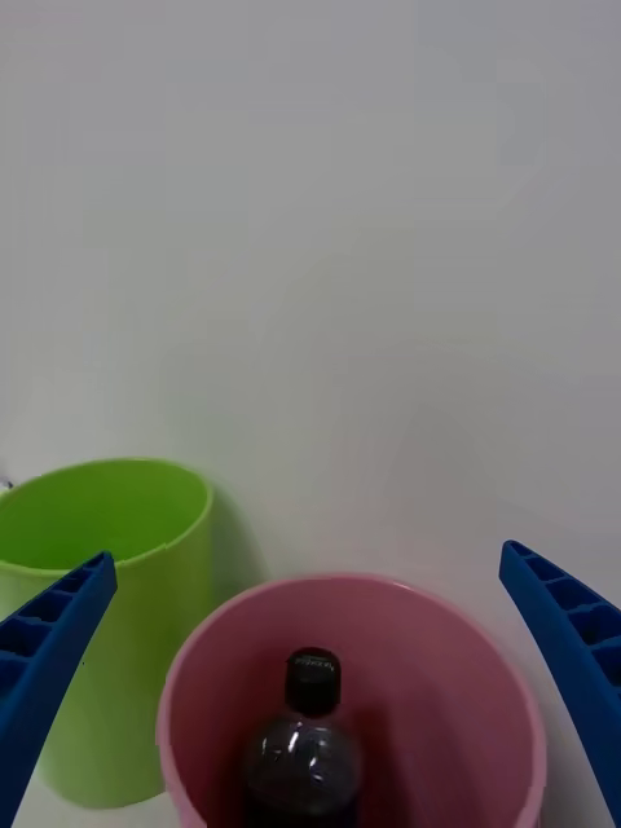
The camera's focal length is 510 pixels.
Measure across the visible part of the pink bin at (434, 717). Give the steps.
Real size ≈ 16.3 cm
Edges: (161, 701), (533, 701)
Apparent size = 533 − 161 = 372 px
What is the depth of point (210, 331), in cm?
39.0
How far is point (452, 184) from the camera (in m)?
0.24
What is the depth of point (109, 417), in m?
0.54
